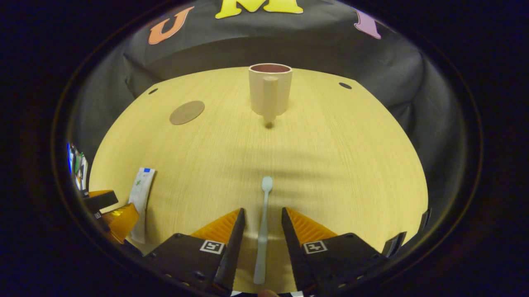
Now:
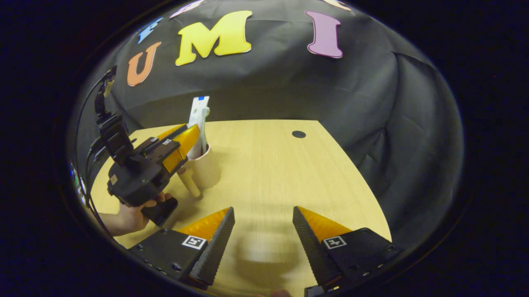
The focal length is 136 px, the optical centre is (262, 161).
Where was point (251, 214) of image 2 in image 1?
[334, 141]
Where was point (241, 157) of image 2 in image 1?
[303, 94]
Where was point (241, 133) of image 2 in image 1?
[293, 77]
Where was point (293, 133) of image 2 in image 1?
[340, 83]
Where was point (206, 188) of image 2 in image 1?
[278, 116]
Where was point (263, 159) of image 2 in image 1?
[325, 99]
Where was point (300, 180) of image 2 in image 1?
[361, 121]
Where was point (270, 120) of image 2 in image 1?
[315, 72]
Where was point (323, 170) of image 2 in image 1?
[374, 118]
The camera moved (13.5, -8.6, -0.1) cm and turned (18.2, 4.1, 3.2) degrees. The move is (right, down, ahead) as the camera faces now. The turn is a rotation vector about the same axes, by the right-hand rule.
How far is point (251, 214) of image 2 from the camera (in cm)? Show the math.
In image 1: (334, 141)
Lens distortion: too large to triangulate
Estimated depth ~ 23.5 cm
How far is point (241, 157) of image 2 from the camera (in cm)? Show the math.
In image 1: (303, 94)
Lens distortion: too large to triangulate
Estimated depth ~ 36.7 cm
